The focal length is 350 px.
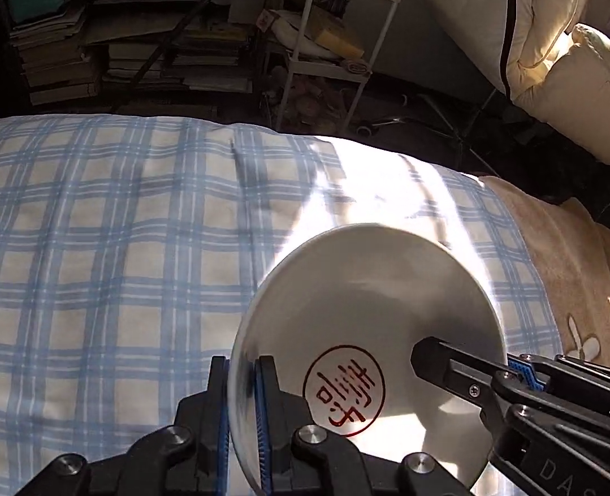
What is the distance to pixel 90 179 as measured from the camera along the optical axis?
0.260 m

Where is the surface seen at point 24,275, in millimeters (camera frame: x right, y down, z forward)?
(-210, 17, 201)

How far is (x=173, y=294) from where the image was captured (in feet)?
0.746

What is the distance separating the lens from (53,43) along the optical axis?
1.915 ft

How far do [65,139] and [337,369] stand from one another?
0.328 meters

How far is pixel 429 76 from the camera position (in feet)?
3.949

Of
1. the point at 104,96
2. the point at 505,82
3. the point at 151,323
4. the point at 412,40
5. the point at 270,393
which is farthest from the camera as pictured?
the point at 412,40

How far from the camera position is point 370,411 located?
138 mm

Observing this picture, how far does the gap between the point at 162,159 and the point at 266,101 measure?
0.730m

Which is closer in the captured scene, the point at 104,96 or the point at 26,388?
the point at 26,388

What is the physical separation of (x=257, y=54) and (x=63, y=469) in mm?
970

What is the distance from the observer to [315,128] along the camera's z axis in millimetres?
916

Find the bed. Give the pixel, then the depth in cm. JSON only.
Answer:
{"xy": [34, 271], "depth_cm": 20.5}

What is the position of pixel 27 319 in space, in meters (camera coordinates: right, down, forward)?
(-0.194, 0.048, 0.186)

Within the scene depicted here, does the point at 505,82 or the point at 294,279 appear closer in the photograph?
the point at 294,279

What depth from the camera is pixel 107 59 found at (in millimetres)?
729

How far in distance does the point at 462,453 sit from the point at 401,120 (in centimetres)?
109.3

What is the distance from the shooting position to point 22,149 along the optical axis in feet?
0.843
